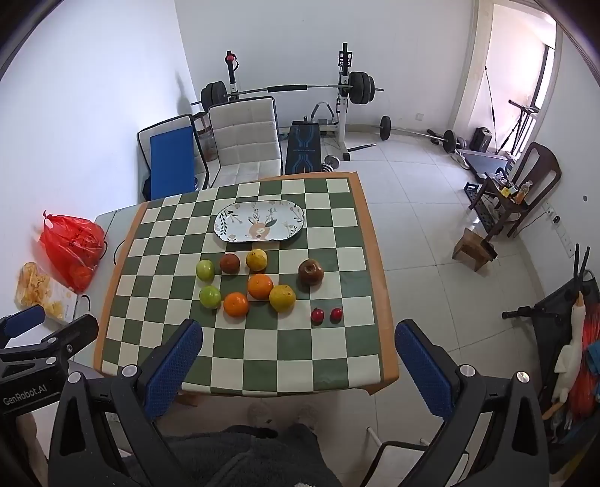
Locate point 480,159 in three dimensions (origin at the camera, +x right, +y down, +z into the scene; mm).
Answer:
(2283, -1188, 2037)

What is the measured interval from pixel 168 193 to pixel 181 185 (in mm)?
95

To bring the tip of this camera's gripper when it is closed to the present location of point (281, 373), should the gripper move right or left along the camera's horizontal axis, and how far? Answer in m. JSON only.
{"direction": "left", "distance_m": 0.040}

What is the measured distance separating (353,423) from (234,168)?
1.64m

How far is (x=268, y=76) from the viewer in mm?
1772

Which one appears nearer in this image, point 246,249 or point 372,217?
point 246,249

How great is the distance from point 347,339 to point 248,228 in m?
0.43

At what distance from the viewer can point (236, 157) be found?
1.36 meters

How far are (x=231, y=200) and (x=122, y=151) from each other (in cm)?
92.7

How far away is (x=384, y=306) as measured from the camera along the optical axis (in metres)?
0.55

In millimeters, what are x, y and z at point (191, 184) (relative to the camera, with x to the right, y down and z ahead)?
(-622, -407, 1205)

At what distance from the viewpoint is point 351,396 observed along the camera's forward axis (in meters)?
1.01

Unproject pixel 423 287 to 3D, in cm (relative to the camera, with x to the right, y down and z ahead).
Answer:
(81.9, 21.5, 134.0)

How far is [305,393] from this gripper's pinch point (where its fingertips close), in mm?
444

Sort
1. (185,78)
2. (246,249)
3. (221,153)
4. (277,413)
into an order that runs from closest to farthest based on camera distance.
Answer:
(246,249)
(277,413)
(221,153)
(185,78)

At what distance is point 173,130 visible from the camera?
109.5 centimetres

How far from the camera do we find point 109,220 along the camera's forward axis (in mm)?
794

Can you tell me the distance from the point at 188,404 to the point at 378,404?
1034 mm

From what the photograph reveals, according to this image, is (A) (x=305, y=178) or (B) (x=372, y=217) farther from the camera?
(B) (x=372, y=217)

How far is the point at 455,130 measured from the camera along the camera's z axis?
214.3cm

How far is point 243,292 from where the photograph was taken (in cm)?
59.4

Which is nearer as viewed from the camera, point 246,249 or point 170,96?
point 246,249

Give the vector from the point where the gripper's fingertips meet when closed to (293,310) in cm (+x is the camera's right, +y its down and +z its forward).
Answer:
(-1.2, 10.2, 43.2)

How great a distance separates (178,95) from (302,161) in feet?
4.40

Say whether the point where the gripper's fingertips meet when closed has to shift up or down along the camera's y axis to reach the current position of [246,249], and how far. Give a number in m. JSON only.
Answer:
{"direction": "up", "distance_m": 0.051}

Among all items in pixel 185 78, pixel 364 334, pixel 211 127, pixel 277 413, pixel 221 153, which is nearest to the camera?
pixel 364 334

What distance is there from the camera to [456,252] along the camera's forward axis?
1.38 m
